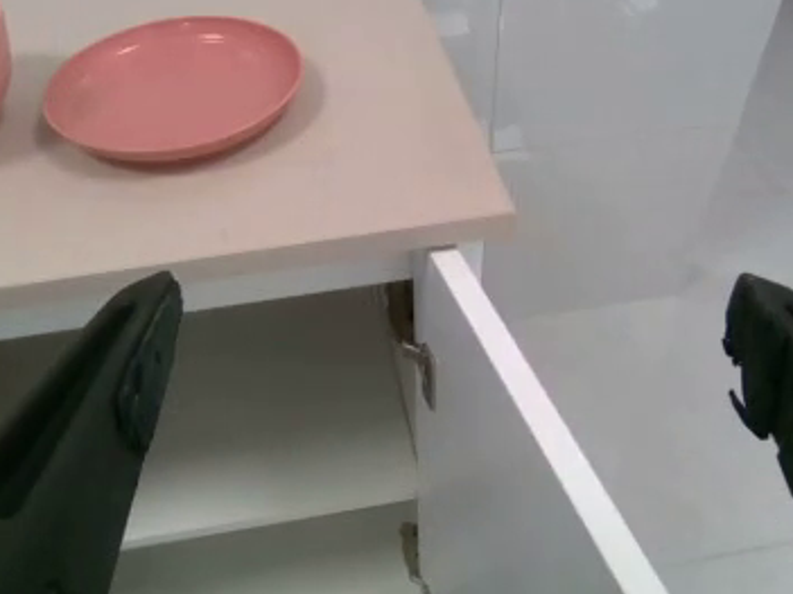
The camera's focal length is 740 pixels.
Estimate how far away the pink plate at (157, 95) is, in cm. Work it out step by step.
Physical size: about 16.8 cm
Edges: (44, 116), (304, 69)
Size in pixels = sqrt((304 - 44)^2 + (116 - 69)^2) = 264 px
Distance = focal length * physical size / size in pixels = 740 * 16.8 / 264 = 47.1 cm
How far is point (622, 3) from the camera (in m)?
0.984
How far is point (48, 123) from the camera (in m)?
0.459
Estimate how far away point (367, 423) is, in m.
0.745
